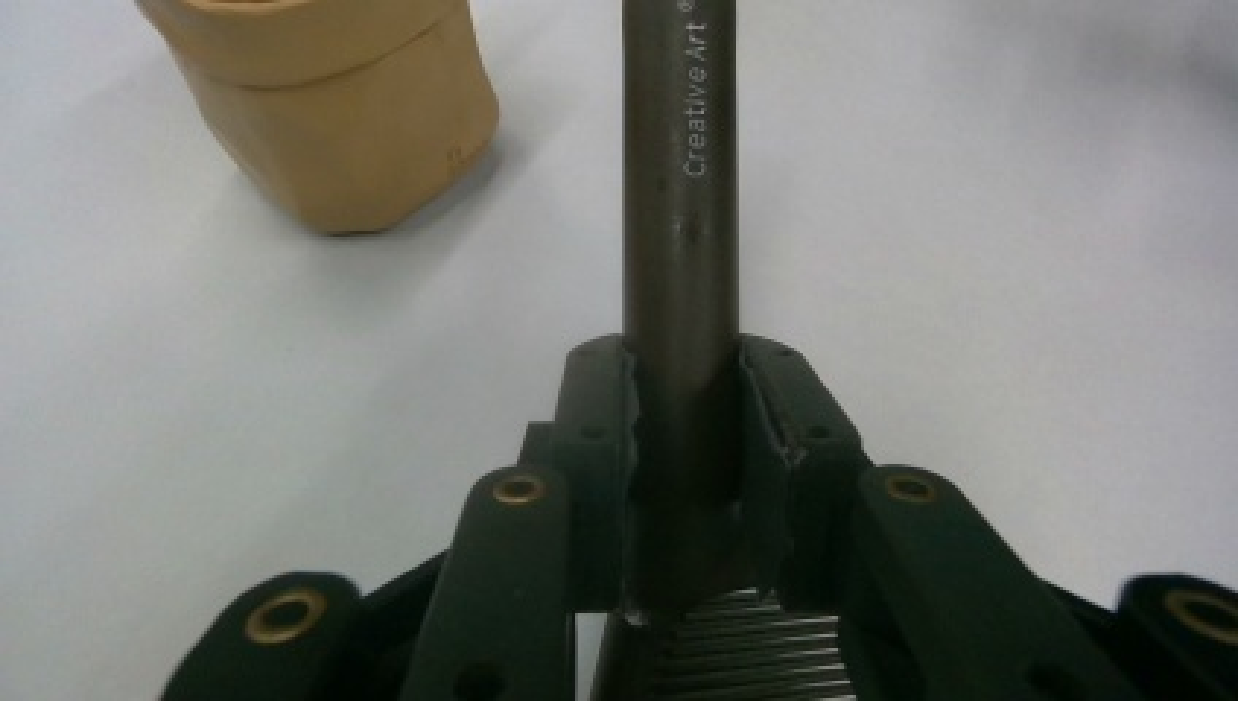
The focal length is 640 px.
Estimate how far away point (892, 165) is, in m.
0.25
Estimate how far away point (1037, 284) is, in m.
0.23
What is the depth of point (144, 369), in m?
0.17
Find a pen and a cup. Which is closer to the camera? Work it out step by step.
Pen: at (681, 176), depth ≈ 8.1 cm
Cup: at (328, 100), depth ≈ 15.3 cm
Comparison: 8.1 < 15.3
Closer to the camera: pen
